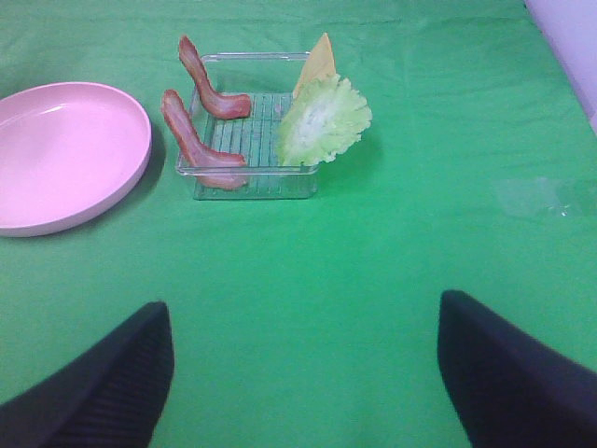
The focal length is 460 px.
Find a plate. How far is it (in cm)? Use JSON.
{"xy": [76, 139], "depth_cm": 50.7}
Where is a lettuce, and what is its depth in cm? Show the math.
Position in the image: (328, 116)
Edge pixels: (279, 159), (356, 90)
Apparent size = sqrt((356 - 279)^2 + (159 - 90)^2) = 103 px
True size ≈ 10.2 cm
Distance = focal length * true size / apparent size = 460 * 10.2 / 103 = 45.6 cm
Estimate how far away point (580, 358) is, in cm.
35.2
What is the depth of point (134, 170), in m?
0.450
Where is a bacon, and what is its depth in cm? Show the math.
Position in the image: (222, 106)
Edge pixels: (179, 56), (242, 117)
Apparent size = sqrt((242 - 179)^2 + (117 - 56)^2) = 88 px
True size ≈ 9.6 cm
Distance = focal length * true size / apparent size = 460 * 9.6 / 88 = 50.2 cm
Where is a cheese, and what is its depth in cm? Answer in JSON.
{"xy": [320, 65], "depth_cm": 49.1}
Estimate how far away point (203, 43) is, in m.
0.643
